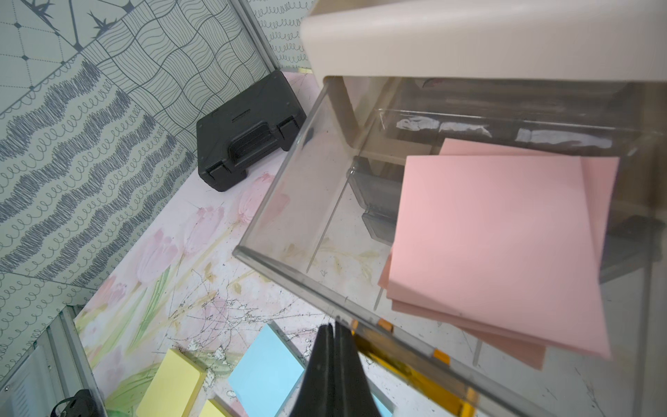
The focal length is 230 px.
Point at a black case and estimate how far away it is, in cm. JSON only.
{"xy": [255, 125], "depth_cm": 45.7}
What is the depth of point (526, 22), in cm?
8.6
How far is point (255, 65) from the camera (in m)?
0.67
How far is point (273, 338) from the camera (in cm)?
30.1
